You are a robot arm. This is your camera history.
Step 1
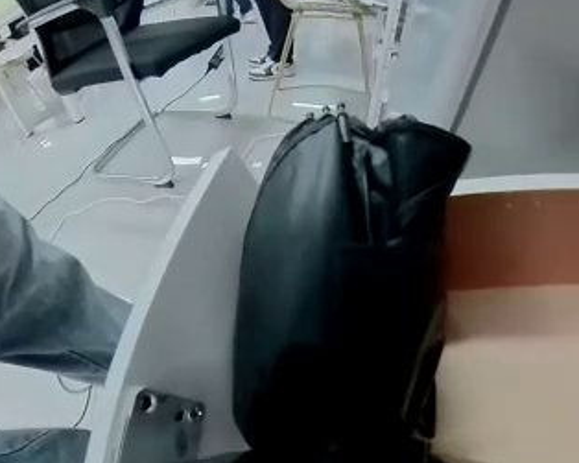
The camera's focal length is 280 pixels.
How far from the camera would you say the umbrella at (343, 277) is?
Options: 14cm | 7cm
7cm
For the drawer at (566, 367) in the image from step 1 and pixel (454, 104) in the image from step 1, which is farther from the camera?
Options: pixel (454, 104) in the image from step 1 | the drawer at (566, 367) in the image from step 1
pixel (454, 104) in the image from step 1
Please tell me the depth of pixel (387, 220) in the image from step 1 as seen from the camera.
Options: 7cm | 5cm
7cm
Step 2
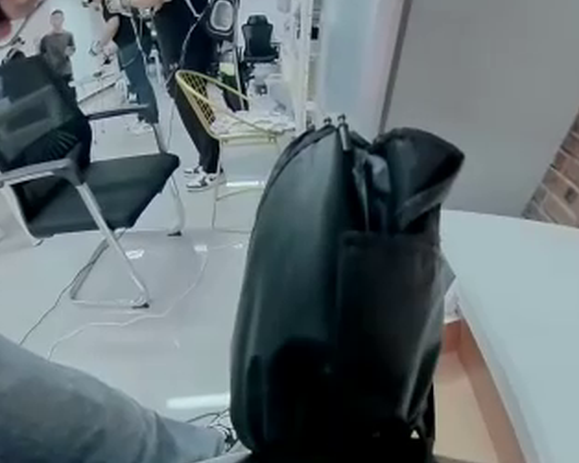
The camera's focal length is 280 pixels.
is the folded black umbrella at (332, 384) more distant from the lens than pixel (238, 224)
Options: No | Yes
No
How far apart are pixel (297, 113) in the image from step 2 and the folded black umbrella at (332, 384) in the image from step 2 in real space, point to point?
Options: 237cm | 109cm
109cm
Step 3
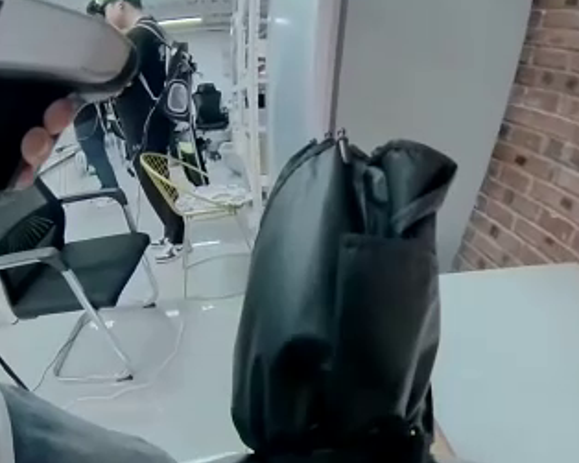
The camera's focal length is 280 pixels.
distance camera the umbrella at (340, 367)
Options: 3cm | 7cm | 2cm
7cm
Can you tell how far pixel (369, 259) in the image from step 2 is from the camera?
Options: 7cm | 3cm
7cm
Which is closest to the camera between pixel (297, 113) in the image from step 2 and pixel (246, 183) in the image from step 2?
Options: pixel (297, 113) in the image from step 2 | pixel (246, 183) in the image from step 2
pixel (297, 113) in the image from step 2
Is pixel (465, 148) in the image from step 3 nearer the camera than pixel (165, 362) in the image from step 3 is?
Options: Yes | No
Yes
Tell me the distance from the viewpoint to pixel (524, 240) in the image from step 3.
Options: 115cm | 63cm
63cm
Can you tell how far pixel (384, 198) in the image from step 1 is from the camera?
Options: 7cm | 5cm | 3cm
7cm
